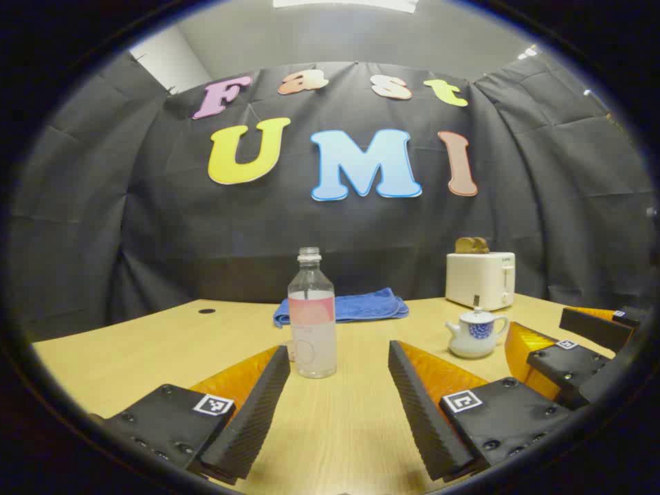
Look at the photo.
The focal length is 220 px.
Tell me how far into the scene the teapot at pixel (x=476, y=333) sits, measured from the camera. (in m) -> around 0.251 metres
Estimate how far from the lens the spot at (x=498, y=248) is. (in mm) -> around 665 millimetres
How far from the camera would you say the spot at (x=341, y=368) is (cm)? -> around 29.4 centimetres
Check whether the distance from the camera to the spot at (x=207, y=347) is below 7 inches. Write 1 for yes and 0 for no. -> 0
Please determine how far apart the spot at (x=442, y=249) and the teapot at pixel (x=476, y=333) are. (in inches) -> around 18.8 inches
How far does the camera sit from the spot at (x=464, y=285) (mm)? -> around 546 millimetres
